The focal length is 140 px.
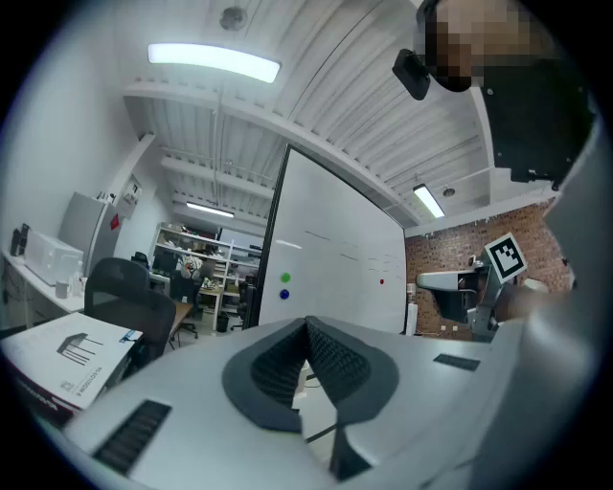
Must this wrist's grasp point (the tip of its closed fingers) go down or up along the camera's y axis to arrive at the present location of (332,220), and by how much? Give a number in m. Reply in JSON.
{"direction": "up", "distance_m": 0.155}

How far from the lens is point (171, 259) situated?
273.9 centimetres

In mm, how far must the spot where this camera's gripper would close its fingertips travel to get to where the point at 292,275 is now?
361

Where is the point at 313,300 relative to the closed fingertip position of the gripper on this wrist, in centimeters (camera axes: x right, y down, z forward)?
(1.8, 14.8, 38.4)

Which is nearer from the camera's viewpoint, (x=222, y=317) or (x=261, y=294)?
(x=261, y=294)

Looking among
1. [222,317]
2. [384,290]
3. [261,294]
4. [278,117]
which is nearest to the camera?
[261,294]

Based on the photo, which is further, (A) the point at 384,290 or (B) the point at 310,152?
(B) the point at 310,152

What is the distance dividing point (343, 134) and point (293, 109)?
28.32 inches

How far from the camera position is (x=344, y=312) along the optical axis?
22.56 inches

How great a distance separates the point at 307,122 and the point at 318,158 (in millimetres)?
635

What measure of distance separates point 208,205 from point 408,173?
15.771 ft

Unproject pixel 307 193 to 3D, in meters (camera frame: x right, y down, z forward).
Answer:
(0.006, -0.203, 0.568)

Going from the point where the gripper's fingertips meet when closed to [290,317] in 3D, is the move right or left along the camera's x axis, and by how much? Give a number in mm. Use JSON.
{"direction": "left", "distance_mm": 58}

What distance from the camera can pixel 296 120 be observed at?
1.486 meters

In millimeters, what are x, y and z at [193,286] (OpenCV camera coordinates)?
(-1698, 652, 1815)

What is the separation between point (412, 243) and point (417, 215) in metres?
0.751

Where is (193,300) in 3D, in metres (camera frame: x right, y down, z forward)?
(-1.760, 0.887, 1.844)

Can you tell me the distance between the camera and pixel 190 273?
5.632ft

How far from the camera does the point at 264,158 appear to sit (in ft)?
7.043

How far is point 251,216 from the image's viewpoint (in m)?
4.233

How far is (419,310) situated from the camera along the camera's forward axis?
268.2cm

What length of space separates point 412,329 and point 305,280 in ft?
10.499

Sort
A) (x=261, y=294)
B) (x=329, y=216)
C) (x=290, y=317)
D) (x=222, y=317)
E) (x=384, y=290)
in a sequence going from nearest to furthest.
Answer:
(x=261, y=294), (x=290, y=317), (x=329, y=216), (x=384, y=290), (x=222, y=317)

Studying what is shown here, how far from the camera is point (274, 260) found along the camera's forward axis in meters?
0.436

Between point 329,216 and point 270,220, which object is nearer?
point 270,220

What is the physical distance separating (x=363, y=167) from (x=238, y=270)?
13.327ft

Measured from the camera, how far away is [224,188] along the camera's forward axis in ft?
9.668
